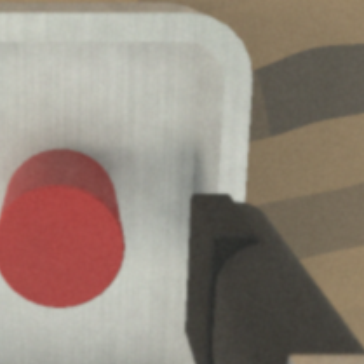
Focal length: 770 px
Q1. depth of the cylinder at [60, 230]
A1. approx. 19.1cm

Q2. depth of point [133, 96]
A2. approx. 22.2cm

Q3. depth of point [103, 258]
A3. approx. 19.5cm

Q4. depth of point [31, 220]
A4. approx. 18.9cm

